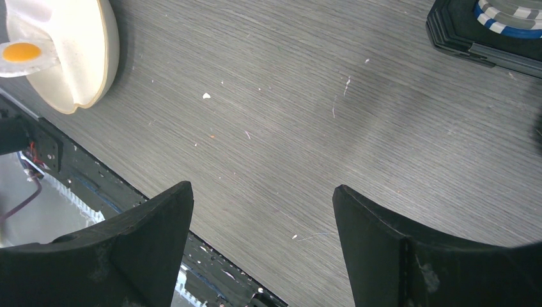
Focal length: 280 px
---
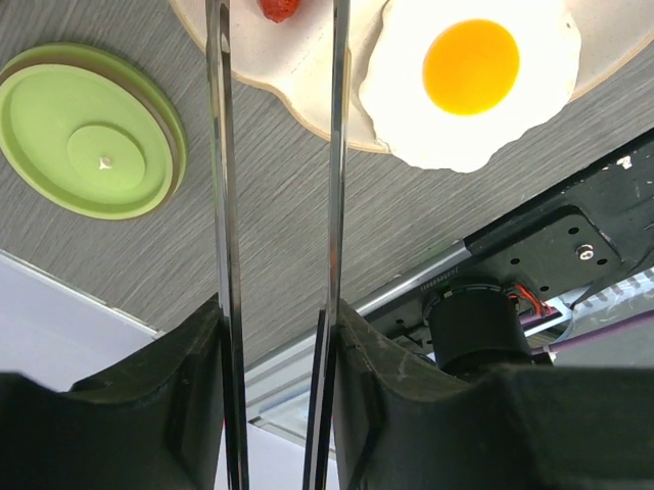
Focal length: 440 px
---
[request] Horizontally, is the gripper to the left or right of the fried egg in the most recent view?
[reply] Left.
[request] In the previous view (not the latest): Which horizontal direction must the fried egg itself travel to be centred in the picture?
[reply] Right.
